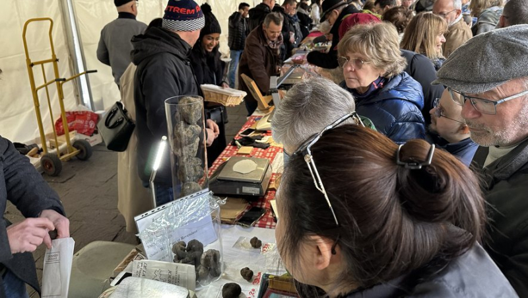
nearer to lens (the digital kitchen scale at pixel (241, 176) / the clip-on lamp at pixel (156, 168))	The clip-on lamp
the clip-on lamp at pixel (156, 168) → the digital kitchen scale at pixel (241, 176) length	660 mm
